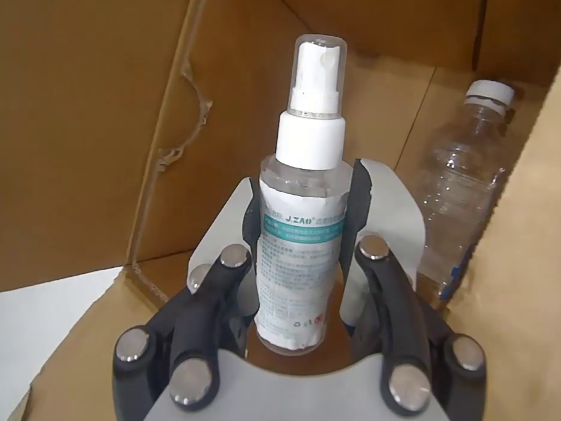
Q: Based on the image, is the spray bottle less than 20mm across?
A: No.
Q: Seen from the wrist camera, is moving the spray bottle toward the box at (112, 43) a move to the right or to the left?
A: Left.
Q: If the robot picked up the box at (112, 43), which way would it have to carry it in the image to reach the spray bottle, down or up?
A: Down.
